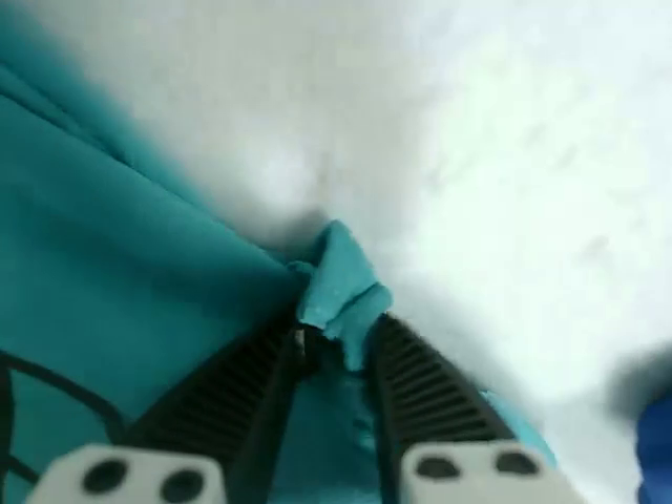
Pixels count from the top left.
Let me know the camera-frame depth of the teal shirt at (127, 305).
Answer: Approximately 124 mm.
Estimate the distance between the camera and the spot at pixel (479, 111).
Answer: About 95 mm.
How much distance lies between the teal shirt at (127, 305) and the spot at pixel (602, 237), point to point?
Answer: About 118 mm.
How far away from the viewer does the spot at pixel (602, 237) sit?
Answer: It's 109 mm away.
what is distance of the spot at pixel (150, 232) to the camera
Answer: It's 111 mm away.
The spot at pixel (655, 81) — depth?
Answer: It's 89 mm away.
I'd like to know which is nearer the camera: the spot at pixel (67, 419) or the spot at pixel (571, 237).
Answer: That's the spot at pixel (571, 237).
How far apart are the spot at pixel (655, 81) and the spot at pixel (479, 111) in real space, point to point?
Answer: Straight line: 32 mm.
